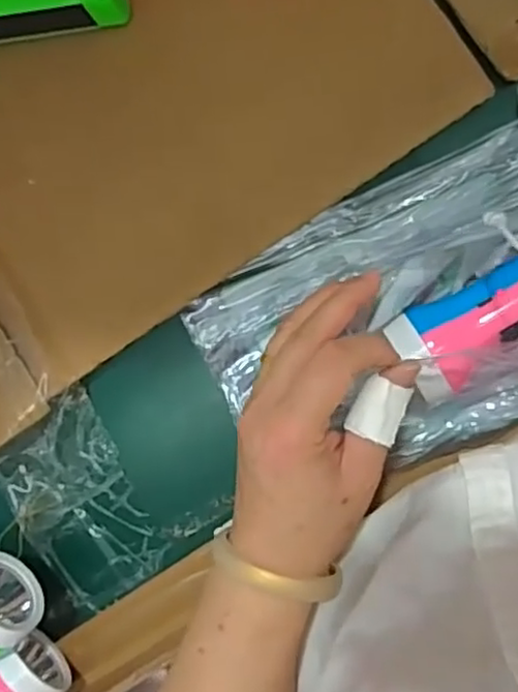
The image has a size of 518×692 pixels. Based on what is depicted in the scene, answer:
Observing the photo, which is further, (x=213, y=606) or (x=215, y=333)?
(x=215, y=333)

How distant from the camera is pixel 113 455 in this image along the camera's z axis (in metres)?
0.451

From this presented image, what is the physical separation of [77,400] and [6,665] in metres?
0.162

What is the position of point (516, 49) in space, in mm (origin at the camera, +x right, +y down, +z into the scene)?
(140, -162, 374)

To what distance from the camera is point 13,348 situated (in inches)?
17.06

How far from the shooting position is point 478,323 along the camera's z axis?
0.358 meters

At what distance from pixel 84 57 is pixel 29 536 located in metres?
0.315

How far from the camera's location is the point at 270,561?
0.324 meters

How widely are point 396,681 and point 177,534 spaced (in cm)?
21.5

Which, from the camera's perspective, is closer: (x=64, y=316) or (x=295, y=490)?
(x=295, y=490)

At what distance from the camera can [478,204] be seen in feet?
1.291

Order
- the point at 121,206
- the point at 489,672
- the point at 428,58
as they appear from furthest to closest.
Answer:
the point at 121,206, the point at 428,58, the point at 489,672

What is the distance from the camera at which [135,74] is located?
428 millimetres

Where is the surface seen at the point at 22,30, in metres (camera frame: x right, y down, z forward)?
(-0.143, -0.191, 0.411)

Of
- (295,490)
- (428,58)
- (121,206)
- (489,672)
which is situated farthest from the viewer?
(121,206)

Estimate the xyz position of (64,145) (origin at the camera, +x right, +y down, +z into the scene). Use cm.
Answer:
(-12.4, -12.8, 43.6)

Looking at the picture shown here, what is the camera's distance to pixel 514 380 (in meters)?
0.386

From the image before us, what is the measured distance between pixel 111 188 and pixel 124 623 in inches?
11.21

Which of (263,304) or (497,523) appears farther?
(263,304)

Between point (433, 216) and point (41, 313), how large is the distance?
0.247 meters

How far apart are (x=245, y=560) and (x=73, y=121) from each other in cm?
28.8

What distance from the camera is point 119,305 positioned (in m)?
0.430

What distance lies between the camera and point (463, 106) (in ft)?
1.251
